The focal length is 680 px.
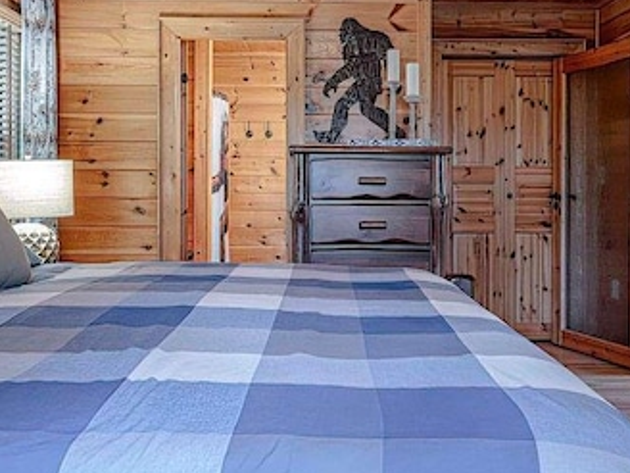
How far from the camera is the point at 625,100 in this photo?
4.08 m

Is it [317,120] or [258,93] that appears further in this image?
[258,93]

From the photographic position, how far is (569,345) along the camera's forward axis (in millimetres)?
4676

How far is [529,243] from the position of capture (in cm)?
484

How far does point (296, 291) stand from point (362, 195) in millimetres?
1490

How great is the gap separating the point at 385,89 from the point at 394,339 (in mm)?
2875

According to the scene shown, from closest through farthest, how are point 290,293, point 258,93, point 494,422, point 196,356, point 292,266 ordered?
point 494,422, point 196,356, point 290,293, point 292,266, point 258,93

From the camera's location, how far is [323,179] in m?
3.19

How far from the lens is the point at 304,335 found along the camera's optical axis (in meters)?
1.28

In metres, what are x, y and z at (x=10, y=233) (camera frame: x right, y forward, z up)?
(-0.86, 1.95, 0.01)

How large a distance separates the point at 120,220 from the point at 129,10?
123 cm

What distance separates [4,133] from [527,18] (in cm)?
343

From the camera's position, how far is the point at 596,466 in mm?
767

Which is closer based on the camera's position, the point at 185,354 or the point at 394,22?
the point at 185,354

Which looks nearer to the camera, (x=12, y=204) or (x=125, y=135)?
(x=12, y=204)

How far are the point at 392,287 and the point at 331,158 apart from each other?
143cm

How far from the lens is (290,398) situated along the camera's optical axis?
0.92 m

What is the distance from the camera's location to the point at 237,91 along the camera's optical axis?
6496 mm

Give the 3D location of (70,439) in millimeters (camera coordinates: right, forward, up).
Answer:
(-282, 811, -232)

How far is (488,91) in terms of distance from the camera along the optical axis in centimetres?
476

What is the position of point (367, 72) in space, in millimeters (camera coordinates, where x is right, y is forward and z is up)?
(311, 3890, 964)

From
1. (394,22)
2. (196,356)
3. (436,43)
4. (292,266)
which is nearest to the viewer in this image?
(196,356)

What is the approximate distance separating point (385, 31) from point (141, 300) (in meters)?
2.74
